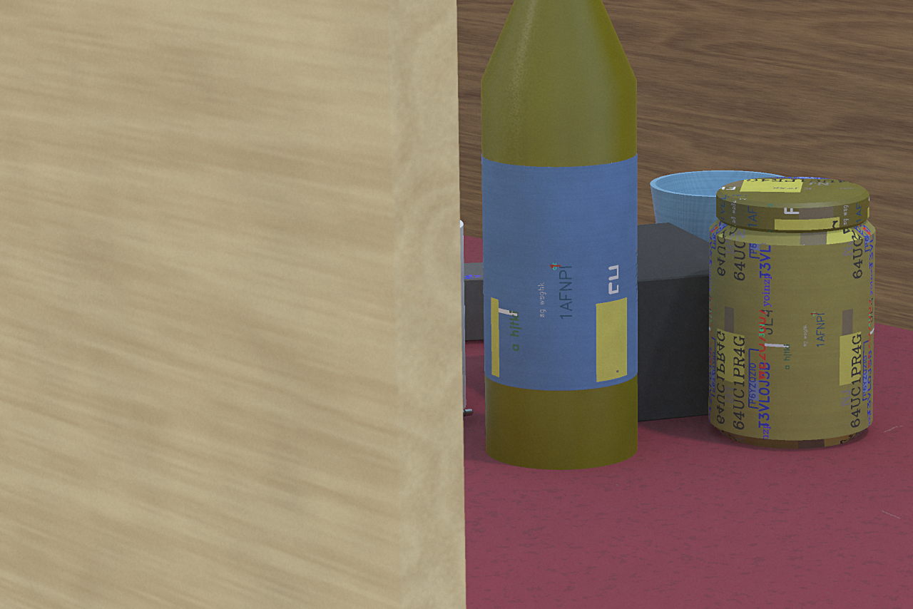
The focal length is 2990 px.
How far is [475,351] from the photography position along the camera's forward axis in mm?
1700

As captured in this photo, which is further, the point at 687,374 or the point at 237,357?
the point at 687,374

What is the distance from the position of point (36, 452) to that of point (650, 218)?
4.403 feet

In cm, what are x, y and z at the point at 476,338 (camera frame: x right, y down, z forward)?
(1.1, 1.9, 171.8)

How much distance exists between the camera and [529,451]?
4.794 ft

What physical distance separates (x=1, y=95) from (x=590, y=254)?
26.38 inches

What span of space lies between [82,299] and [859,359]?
0.77m

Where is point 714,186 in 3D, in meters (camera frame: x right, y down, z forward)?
(0.152, -0.069, 1.759)

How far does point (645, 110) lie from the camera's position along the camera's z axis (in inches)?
83.07

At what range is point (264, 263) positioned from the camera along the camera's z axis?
28.21 inches

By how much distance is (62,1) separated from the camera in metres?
0.77

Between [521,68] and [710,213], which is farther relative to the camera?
[710,213]

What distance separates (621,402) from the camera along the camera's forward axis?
1466 mm

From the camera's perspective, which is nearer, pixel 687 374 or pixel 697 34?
pixel 687 374

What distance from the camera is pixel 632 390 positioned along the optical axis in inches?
58.01

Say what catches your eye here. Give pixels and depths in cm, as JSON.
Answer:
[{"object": "jar", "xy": [791, 311], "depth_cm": 146.9}]

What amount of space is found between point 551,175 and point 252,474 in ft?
2.32

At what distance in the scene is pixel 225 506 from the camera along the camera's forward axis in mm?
745
